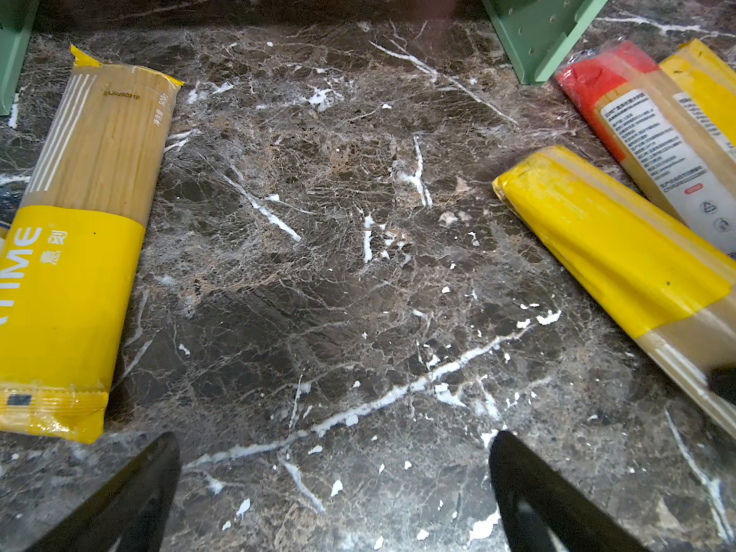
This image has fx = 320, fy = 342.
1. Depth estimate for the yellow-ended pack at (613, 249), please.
25 centimeters
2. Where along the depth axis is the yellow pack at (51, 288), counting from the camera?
17 centimeters
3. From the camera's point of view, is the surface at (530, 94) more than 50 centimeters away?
No
